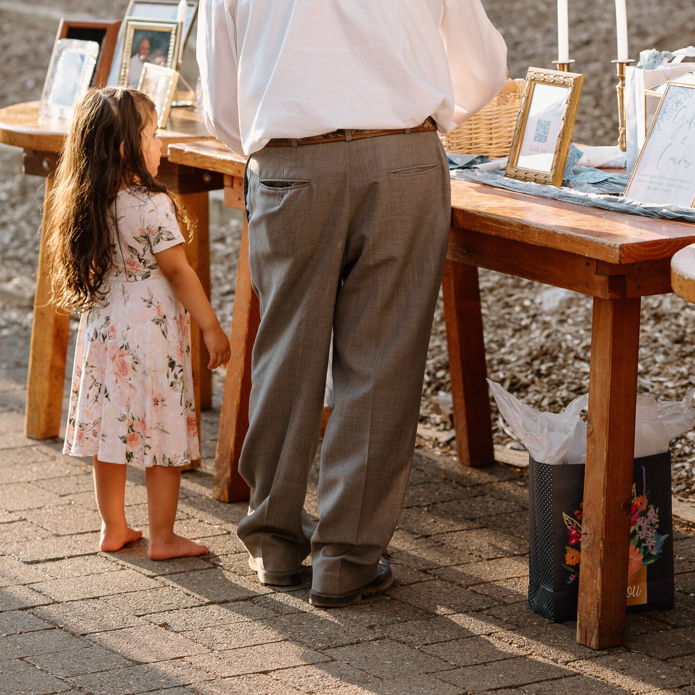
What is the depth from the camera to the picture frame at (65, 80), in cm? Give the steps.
Edge pixels: (79, 39), (58, 118)
True size across the line of sight ≈ 24.8 cm
Size in the image = √((79 − 58)² + (118 − 39)²) = 82 px
Focal length ≈ 2980 px
Distance = focal length × true size ÷ size in the image = 2980 × 24.8 ÷ 82 = 901.3 cm
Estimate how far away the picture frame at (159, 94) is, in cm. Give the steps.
Edge pixels: (173, 69), (158, 127)
True size across the line of sight ≈ 17.4 cm
Size in the image = √((173 − 158)² + (127 − 69)²) = 60 px
Distance = focal length × true size ÷ size in the image = 2980 × 17.4 ÷ 60 = 864.2 cm
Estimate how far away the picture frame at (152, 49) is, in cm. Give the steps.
Edge pixels: (138, 19), (138, 88)
True size across the line of sight ≈ 20.6 cm
Size in the image = 88 − 19 = 69 px
Distance = focal length × true size ÷ size in the image = 2980 × 20.6 ÷ 69 = 889.7 cm
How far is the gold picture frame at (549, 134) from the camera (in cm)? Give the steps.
Edge pixels: (556, 70), (533, 182)
True size across the line of sight ≈ 27.8 cm
Size in the image = √((556 − 533)² + (182 − 70)²) = 114 px
Distance = focal length × true size ÷ size in the image = 2980 × 27.8 ÷ 114 = 726.7 cm
